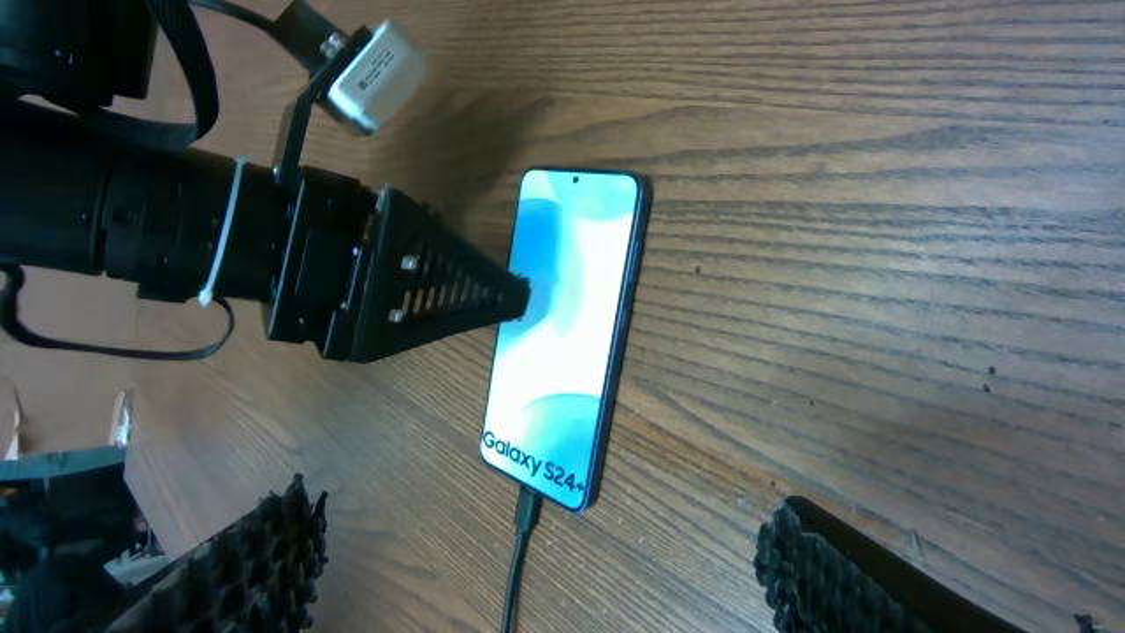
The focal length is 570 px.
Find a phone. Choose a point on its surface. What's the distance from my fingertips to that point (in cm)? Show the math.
Where the fingertips would meet: pixel (556, 523), depth ≈ 9.5 cm
Phone: pixel (580, 204), depth ≈ 26.6 cm
Forward = object depth − fingertip depth = 26.6 − 9.5 = 17.1 cm
Right of the fingertips ≈ 1.1 cm
Down from the fingertips ≈ -8.5 cm
Distance = √(forward² + right² + down²) = √(17.1² + 1.1² + (-8.5)²) = 19.1 cm
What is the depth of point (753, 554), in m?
0.220
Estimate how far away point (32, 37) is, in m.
0.182
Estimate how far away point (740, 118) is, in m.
0.227
